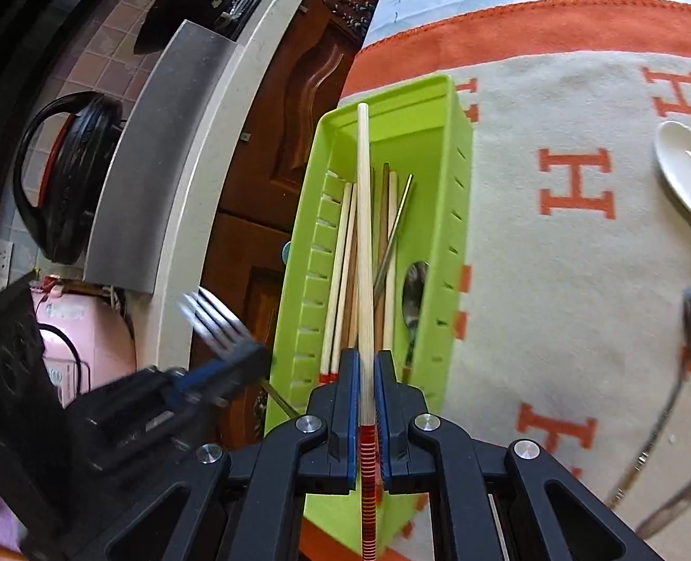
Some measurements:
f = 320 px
Quick one: the spot at (x=590, y=126) or the spot at (x=151, y=341), which is farther out from the camera? -> spot at (x=151, y=341)
Is the spot at (x=348, y=313) out past 10 centimetres from the camera? True or false? -> true
Which one is farther, camera-wise: the spot at (x=245, y=146) or the spot at (x=315, y=88)? -> spot at (x=315, y=88)
Need depth of the spot at (x=588, y=409) from the camera. Measure in centimeters. Leave out the unit. -> 12.0
